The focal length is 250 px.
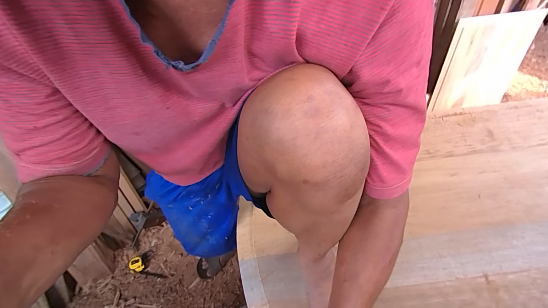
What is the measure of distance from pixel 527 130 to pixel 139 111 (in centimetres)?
107.6

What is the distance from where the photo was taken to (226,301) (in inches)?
41.76

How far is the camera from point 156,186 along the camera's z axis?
556 millimetres

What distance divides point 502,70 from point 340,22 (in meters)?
2.042

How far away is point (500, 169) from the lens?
0.657 meters

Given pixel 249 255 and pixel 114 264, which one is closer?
pixel 249 255

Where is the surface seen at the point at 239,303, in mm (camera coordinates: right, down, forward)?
(-150, 644, 1056)

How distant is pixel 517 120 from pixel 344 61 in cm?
92.4

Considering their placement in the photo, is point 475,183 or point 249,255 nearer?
point 249,255

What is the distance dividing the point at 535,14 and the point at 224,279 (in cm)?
232.3

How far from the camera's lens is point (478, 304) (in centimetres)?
48.4

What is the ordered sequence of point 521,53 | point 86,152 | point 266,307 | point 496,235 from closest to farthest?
point 86,152 < point 266,307 < point 496,235 < point 521,53

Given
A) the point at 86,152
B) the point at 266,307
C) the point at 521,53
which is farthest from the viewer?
the point at 521,53

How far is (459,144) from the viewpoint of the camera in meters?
0.736

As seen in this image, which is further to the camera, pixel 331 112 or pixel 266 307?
pixel 266 307

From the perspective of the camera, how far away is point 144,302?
1056 millimetres

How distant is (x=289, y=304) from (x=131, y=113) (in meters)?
0.468

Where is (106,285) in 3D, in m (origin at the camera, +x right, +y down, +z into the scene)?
(-0.754, 0.593, 1.103)

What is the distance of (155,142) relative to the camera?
1.000ft

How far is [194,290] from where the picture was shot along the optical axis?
42.81 inches

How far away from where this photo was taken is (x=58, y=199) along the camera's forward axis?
246 millimetres

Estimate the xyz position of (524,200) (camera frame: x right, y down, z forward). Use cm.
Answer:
(63.2, 11.7, 62.0)

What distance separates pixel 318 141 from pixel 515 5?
214.9cm
